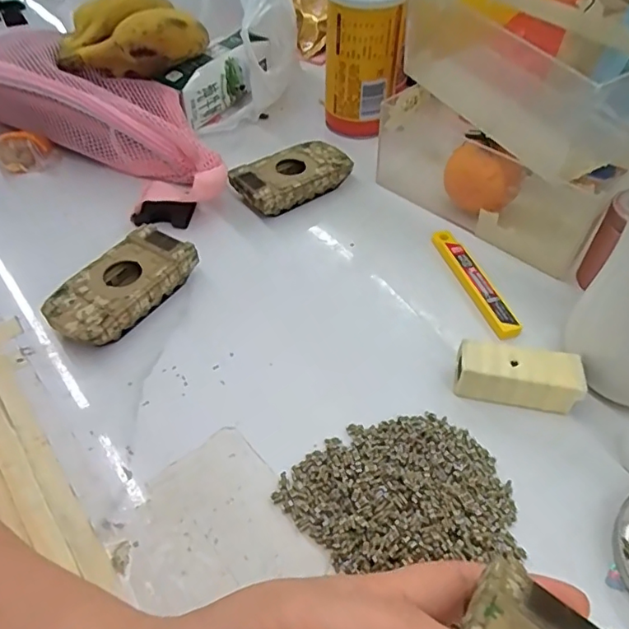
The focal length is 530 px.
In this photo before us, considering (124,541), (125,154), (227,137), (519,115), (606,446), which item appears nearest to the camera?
(124,541)

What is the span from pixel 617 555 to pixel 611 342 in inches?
4.27

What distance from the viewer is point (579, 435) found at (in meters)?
0.30

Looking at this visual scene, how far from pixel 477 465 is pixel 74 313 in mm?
252

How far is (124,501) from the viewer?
10.64 inches

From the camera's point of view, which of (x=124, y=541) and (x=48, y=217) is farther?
(x=48, y=217)

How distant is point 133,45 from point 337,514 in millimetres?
401

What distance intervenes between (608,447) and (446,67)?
0.31m

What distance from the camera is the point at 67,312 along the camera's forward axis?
33.0 centimetres

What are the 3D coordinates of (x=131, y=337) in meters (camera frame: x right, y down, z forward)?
(-0.119, 0.015, 0.347)

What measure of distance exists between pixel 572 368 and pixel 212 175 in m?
0.29

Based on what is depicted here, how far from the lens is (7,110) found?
18.62 inches

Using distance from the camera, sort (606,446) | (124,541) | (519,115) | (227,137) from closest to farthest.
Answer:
(124,541) < (606,446) < (519,115) < (227,137)

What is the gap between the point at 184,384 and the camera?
12.60 inches

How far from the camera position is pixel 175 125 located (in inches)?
17.07

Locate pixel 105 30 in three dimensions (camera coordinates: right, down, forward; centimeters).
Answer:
(-17.6, -23.9, 45.0)

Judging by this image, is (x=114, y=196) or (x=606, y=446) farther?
(x=114, y=196)

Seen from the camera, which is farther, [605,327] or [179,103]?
[179,103]

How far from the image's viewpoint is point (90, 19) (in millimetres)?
445

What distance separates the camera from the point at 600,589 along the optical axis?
245 mm

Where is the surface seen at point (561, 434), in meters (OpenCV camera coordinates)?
(0.138, 0.067, 0.299)

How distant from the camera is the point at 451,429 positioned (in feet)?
0.97

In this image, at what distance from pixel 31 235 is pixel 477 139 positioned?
1.285 ft
